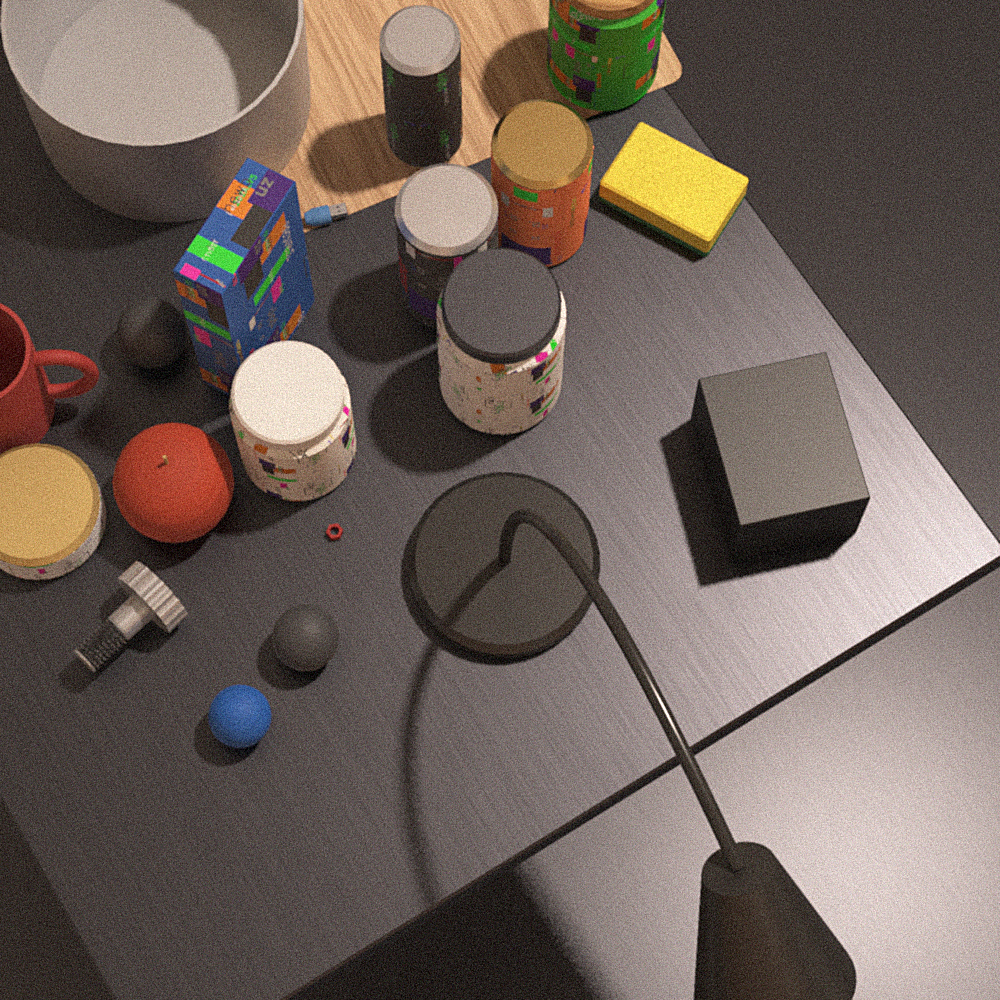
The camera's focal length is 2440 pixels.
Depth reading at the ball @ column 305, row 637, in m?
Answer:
1.54
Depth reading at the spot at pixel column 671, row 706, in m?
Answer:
1.57
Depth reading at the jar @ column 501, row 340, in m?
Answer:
1.52
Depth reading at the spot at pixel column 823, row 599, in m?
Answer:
1.60
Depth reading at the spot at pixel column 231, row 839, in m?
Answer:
1.54
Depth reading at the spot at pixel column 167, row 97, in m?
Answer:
1.72
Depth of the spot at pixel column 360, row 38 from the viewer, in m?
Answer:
1.74
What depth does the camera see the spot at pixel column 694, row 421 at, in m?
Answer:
1.63
